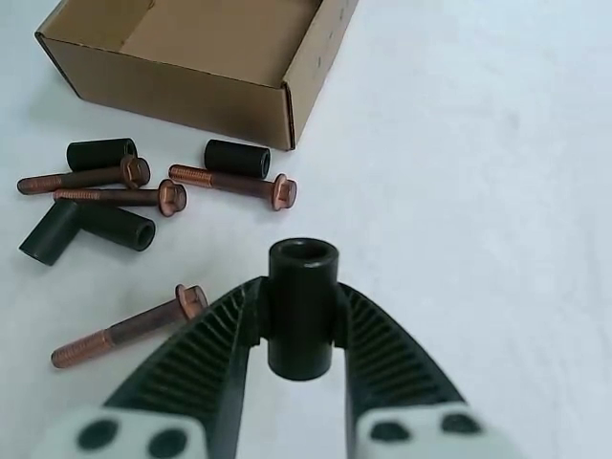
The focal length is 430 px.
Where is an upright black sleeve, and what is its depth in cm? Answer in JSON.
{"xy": [303, 264], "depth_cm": 12.8}
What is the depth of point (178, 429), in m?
0.075
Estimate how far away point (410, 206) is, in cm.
24.0
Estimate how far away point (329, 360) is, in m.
0.142
